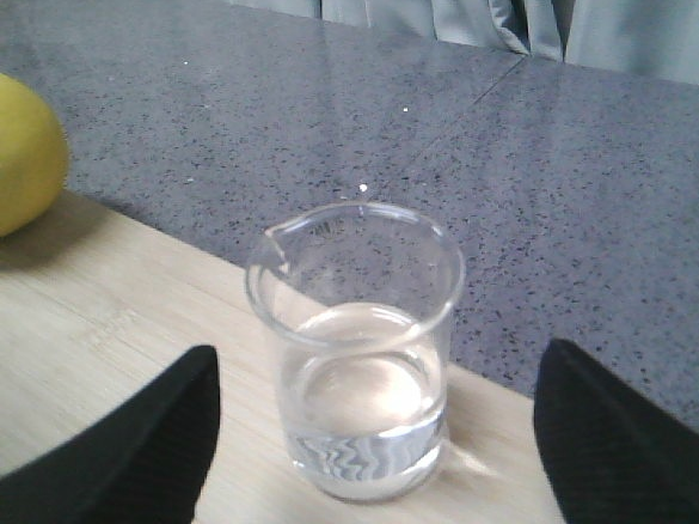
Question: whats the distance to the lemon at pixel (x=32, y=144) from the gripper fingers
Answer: It measures 171 mm.

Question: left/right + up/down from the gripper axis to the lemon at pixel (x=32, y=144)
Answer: It's 127 mm to the left and 23 mm up in the gripper's frame.

